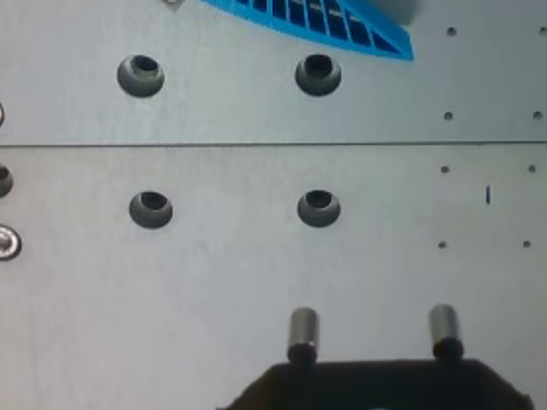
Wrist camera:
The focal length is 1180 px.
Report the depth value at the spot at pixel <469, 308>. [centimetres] 52.2 centimetres.
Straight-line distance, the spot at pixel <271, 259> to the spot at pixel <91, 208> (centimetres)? 7.9 centimetres.
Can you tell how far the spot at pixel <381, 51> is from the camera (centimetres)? 43.1 centimetres.
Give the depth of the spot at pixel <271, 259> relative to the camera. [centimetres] 51.4 centimetres.
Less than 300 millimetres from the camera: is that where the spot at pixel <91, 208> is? No.
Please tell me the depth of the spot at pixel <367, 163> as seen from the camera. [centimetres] 48.9 centimetres.
